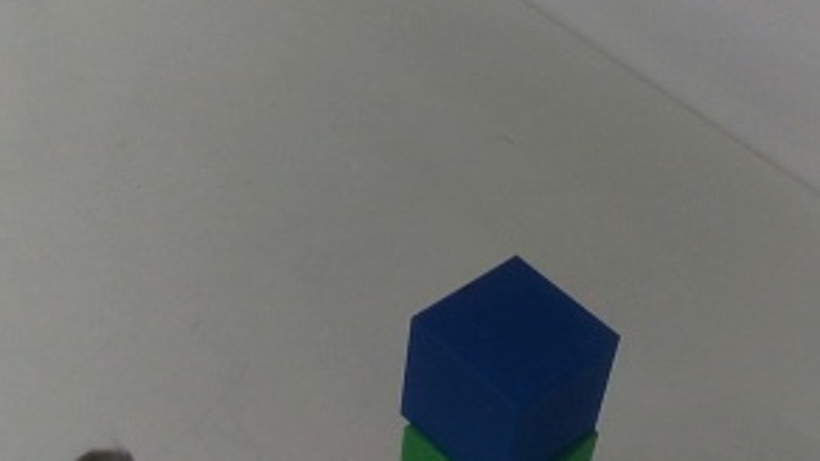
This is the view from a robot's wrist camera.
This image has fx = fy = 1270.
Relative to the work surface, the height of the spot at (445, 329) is 6.4 in.
